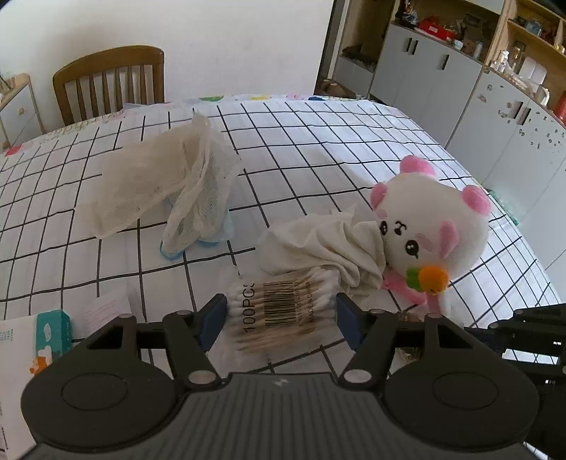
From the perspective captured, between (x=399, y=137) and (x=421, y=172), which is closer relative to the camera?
(x=421, y=172)

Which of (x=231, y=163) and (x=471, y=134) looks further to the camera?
(x=471, y=134)

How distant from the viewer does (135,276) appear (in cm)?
18.4

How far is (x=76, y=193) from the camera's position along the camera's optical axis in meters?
0.23

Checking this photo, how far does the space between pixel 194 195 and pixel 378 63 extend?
8.571 ft

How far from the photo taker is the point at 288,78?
3.559 ft

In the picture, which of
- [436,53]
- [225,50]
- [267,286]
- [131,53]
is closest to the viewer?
[267,286]

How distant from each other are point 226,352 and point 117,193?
0.16 metres

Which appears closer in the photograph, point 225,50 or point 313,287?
point 313,287

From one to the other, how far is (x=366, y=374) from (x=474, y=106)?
6.899 ft

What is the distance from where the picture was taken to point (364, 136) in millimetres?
375

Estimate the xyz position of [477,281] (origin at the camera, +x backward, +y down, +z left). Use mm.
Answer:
(-227, 49, -214)

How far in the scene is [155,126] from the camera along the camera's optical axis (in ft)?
1.05

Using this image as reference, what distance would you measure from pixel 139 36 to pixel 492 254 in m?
1.16

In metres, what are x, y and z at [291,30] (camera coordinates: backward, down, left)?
(-0.886, -0.884, -0.048)

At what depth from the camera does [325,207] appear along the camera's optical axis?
26.0cm

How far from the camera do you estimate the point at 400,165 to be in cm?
22.1

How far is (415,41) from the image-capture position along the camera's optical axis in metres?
1.53

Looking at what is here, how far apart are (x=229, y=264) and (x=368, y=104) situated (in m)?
0.44

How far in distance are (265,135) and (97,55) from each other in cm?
80.6

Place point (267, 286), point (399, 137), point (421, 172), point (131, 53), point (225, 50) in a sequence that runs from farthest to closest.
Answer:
1. point (225, 50)
2. point (131, 53)
3. point (399, 137)
4. point (421, 172)
5. point (267, 286)

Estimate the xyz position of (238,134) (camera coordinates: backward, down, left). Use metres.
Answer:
(-0.325, -0.132, 0.054)

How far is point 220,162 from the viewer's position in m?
0.18
